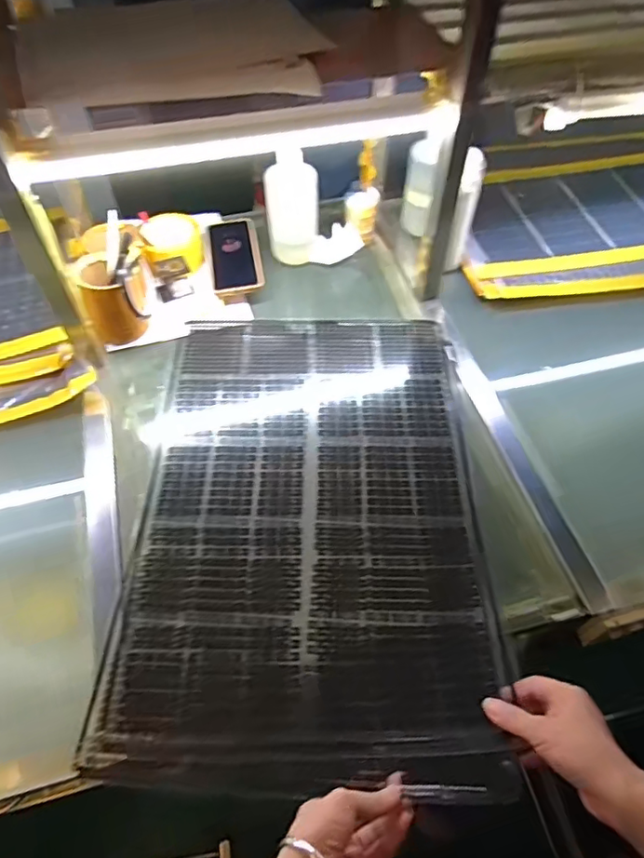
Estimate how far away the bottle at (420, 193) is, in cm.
89.1
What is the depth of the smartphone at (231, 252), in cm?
85.8
